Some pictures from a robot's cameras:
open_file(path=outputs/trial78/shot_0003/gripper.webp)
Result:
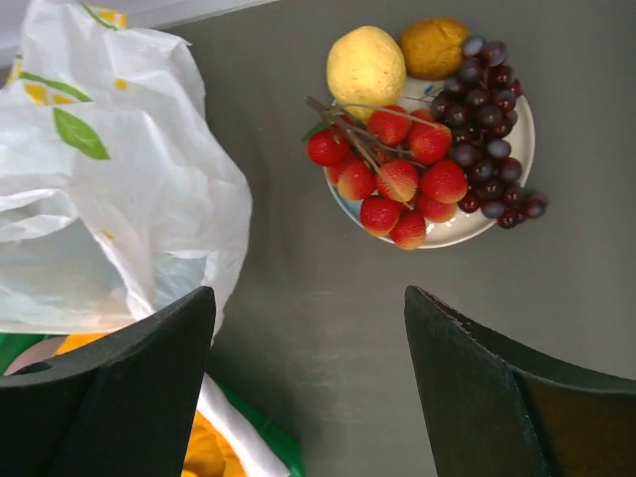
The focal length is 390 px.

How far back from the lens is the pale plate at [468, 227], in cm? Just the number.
39.0
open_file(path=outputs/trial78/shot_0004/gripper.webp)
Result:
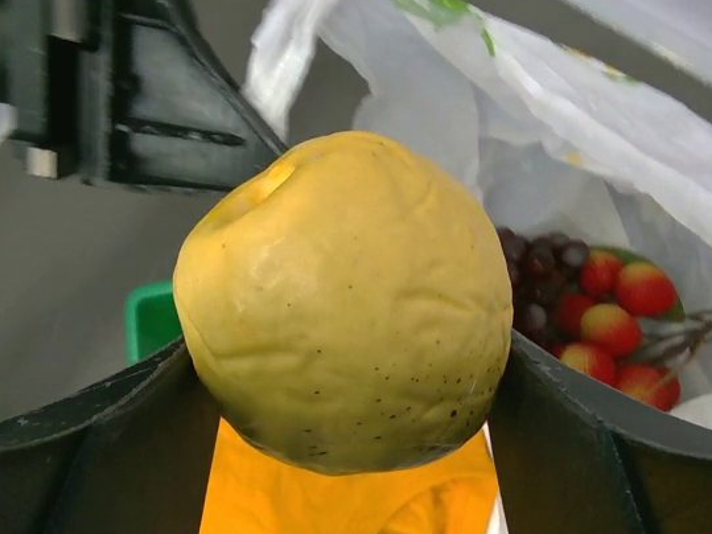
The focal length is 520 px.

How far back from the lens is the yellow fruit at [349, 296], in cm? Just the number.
9.0
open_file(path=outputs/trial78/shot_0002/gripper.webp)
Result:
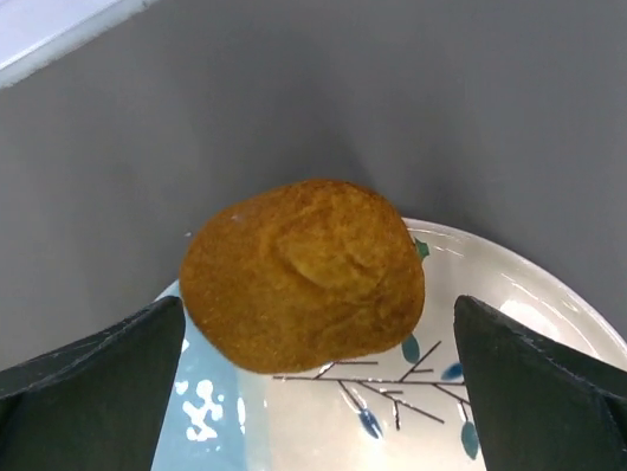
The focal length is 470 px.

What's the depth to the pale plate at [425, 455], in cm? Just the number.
16.2
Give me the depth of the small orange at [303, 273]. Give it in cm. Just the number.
11.1
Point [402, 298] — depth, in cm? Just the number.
11.7
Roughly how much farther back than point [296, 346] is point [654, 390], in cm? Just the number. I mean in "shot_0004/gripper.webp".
24.0
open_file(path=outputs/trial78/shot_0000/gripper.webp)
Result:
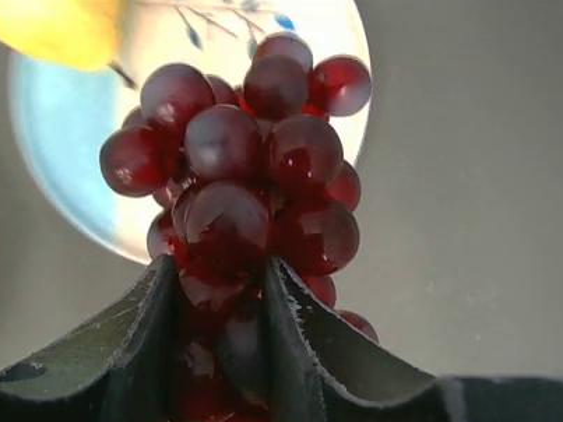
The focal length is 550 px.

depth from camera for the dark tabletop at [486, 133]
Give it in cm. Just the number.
30.5
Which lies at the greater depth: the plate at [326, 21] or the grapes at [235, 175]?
plate
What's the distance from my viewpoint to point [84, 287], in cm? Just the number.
34.1
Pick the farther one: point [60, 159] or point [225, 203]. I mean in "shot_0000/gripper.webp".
point [60, 159]
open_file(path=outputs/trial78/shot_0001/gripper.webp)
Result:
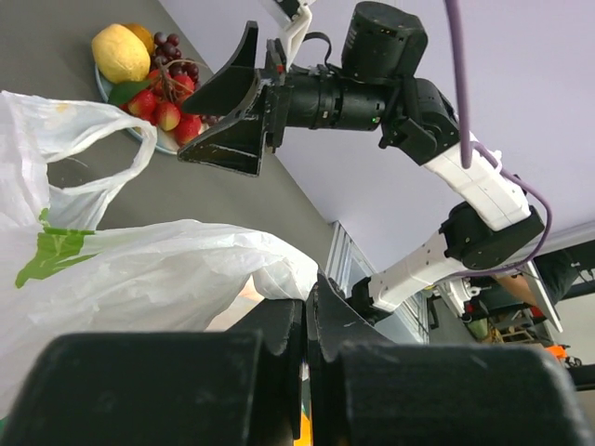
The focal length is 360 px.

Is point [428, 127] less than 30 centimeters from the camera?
No
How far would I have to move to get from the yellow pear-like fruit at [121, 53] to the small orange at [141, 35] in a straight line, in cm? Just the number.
9.3
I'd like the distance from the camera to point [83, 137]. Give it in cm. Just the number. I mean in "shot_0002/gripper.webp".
17.7
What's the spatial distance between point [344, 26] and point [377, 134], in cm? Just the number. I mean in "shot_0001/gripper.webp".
24.0
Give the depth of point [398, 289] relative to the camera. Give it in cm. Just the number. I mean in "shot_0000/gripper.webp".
32.2
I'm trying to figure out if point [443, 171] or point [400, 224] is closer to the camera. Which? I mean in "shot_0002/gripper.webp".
point [400, 224]
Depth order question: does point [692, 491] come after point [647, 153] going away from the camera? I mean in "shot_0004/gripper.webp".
No
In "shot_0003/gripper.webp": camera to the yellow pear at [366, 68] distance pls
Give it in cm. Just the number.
34.4
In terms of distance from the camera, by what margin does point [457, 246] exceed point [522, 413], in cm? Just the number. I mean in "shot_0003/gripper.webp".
33.7
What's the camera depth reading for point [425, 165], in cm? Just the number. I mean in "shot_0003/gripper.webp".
34.8
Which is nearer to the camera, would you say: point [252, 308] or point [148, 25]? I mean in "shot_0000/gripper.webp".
point [252, 308]
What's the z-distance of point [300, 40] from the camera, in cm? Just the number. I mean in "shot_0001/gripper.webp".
30.8
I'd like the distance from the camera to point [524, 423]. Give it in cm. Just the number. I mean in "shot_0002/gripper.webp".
9.5
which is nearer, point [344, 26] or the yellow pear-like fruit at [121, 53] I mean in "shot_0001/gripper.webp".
yellow pear-like fruit at [121, 53]
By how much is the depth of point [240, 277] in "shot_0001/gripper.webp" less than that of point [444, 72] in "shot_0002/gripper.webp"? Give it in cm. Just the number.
2.7
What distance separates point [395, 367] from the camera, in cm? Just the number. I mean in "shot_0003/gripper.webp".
41.4
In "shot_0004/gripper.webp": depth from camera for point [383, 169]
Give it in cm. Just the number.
9.9
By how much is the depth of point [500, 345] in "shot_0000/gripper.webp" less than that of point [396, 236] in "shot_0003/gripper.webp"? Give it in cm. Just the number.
5.4
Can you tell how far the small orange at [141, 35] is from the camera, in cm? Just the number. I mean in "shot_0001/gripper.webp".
56.7
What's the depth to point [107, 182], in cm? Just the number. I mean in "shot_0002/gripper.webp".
17.8
